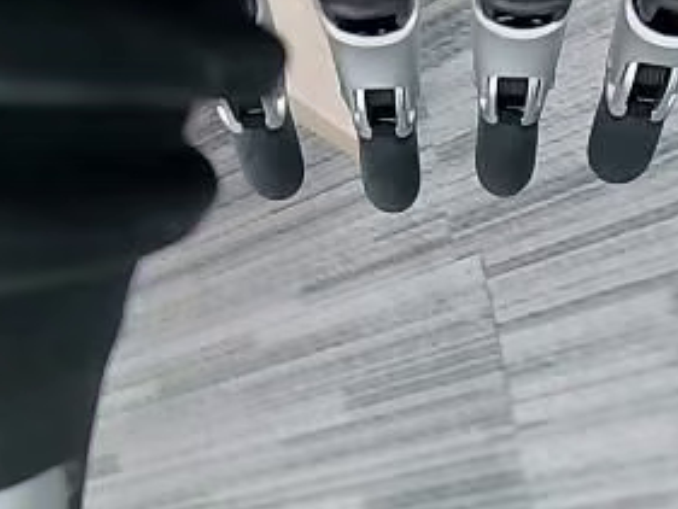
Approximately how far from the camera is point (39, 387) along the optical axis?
6.3 cm

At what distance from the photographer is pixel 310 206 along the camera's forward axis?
78.2cm

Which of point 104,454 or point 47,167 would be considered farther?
point 104,454

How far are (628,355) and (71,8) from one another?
59.9 centimetres

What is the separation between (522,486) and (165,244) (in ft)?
1.983

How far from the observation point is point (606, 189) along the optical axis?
62.6cm

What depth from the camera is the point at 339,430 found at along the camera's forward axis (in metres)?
0.718

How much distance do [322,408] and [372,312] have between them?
0.108 m

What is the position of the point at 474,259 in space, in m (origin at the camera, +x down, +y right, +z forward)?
(0.005, 0.118, 0.674)

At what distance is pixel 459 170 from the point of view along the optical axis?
0.699 meters

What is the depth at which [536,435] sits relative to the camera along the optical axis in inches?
24.25

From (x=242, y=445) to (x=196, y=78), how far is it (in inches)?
29.51

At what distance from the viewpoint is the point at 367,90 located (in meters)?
0.154

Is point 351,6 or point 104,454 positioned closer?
point 351,6

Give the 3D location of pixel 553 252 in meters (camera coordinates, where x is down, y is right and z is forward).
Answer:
(-0.001, 0.178, 0.638)

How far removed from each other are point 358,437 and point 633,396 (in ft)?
0.830

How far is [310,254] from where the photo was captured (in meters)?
0.771

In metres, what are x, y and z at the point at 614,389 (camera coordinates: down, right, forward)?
(0.107, 0.217, 0.591)

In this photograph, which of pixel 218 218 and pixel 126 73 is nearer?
pixel 126 73

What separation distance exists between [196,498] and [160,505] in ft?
0.174

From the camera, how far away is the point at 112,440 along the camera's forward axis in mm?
872

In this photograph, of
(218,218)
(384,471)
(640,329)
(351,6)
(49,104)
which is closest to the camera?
(49,104)

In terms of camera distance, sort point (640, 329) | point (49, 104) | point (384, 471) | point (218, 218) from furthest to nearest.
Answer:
point (218, 218)
point (384, 471)
point (640, 329)
point (49, 104)
